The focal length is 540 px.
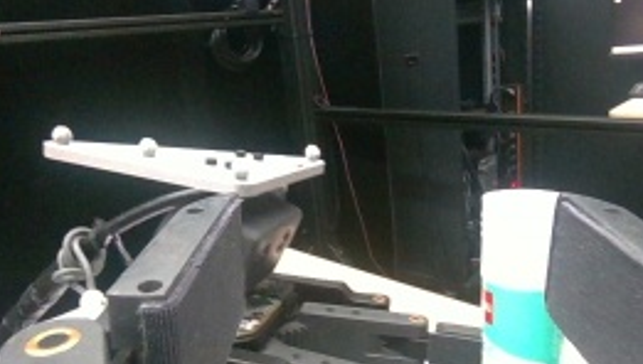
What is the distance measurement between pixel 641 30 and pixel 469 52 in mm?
743

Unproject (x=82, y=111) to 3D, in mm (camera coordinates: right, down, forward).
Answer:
(-555, -163, 1268)

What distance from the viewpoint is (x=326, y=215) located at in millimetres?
1732

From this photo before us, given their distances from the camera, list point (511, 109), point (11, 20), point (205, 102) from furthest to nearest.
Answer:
point (511, 109) → point (205, 102) → point (11, 20)

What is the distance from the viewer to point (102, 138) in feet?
4.287

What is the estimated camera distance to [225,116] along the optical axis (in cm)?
155.7

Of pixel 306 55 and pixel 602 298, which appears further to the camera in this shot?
pixel 306 55

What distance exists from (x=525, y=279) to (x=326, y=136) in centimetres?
155.6

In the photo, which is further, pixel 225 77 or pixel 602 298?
pixel 225 77

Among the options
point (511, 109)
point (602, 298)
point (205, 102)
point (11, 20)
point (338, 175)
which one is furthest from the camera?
point (511, 109)

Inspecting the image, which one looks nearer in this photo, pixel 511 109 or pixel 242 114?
pixel 242 114

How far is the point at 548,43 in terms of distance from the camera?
80.01 inches

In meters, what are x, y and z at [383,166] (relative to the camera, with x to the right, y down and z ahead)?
(0.204, -0.052, 1.762)

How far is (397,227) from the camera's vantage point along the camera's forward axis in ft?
6.492

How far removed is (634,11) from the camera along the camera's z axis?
144.9 cm

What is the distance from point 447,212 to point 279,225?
1.716m

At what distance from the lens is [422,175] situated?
1859mm

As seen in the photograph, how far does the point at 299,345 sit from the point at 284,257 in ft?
1.899

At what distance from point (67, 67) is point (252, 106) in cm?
53.4

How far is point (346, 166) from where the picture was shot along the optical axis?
1.726 meters

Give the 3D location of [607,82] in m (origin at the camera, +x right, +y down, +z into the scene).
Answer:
(1.039, -0.362, 1.911)

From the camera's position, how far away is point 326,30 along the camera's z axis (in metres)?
1.621

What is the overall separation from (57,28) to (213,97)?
462mm
